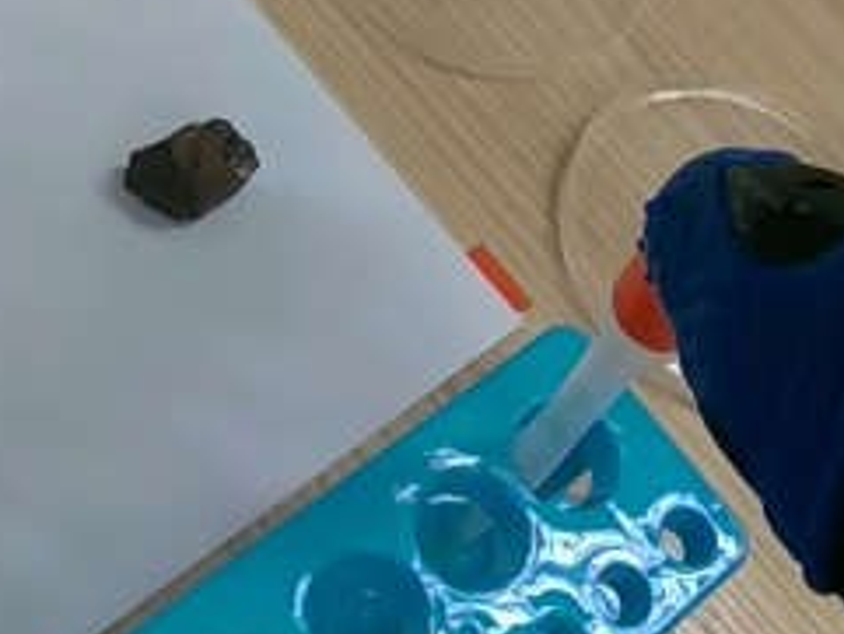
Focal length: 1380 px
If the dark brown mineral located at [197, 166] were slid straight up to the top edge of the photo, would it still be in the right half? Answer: No
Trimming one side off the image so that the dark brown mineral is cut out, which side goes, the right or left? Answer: Left
